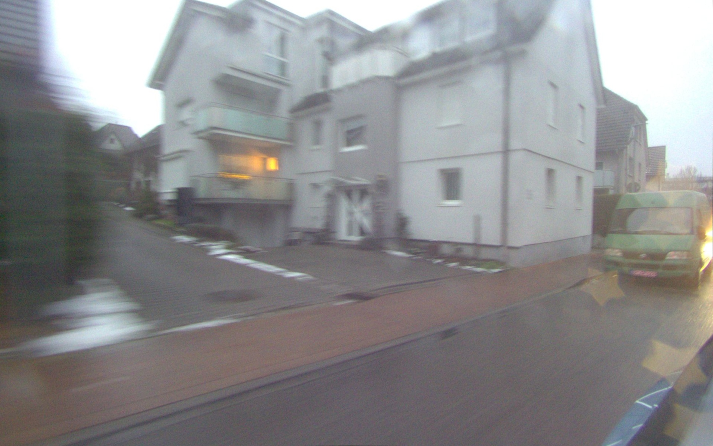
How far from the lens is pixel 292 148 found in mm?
18365

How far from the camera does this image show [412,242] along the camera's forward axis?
13625 millimetres

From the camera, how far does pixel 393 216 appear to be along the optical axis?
13.6m

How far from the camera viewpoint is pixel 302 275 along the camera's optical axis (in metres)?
8.35

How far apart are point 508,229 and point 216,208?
12297 mm

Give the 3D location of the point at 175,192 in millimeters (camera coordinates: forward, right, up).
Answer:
(17377, -8309, 1199)

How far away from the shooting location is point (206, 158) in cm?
1713

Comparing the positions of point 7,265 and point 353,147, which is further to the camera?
point 353,147

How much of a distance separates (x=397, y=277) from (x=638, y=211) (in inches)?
312

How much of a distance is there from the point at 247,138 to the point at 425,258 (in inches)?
392

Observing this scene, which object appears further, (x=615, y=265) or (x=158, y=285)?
(x=615, y=265)

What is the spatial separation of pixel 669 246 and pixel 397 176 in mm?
7996

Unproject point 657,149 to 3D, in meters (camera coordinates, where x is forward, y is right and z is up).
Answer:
(37.01, 30.66, 6.64)

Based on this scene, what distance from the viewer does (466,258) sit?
1068cm

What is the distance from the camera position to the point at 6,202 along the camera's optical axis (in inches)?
148

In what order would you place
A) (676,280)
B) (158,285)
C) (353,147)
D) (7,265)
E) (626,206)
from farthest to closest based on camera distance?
(353,147) > (626,206) > (676,280) > (158,285) > (7,265)

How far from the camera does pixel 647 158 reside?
98.5ft

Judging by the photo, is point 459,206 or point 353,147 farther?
point 353,147

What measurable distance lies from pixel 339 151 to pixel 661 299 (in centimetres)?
1087

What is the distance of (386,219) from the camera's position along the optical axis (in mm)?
13461

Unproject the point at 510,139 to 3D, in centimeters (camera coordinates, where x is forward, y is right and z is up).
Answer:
(1092, 469, 225)

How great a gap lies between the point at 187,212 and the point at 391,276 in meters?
12.0

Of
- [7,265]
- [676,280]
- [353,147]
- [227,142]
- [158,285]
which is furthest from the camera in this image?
[227,142]
